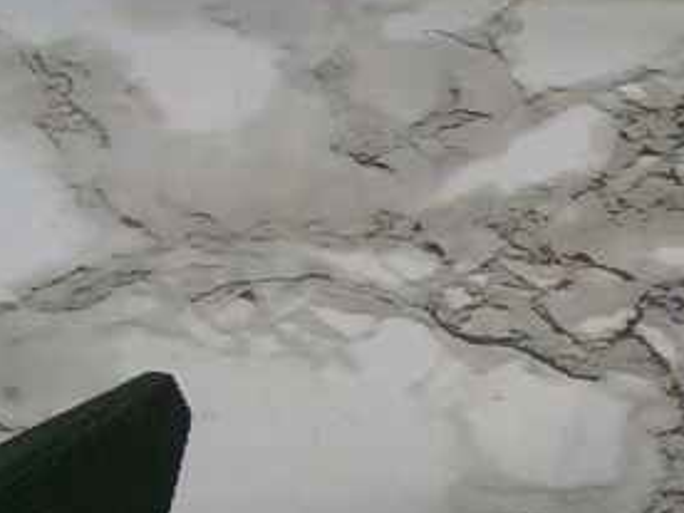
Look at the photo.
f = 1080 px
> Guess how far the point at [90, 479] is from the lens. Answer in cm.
Roughly 12.4 cm.
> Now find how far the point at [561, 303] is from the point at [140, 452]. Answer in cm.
10.3 cm
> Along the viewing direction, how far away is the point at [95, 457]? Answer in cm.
Roughly 12.6 cm.
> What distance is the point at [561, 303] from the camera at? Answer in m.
I'd estimate 0.214 m.
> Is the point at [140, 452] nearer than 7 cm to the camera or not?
No.
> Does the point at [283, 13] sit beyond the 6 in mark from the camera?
Yes.
